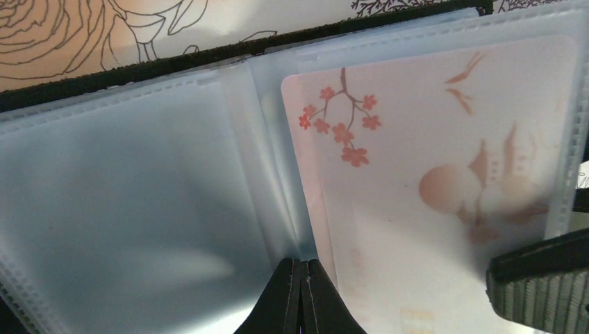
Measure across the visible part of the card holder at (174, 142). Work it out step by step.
Physical size ≈ 6.3 cm
Edges: (270, 50), (319, 258)
Apparent size = √((319 - 270)² + (258 - 50)²) = 214 px
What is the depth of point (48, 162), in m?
0.06
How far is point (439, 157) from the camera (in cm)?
7.5
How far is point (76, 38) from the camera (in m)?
0.06
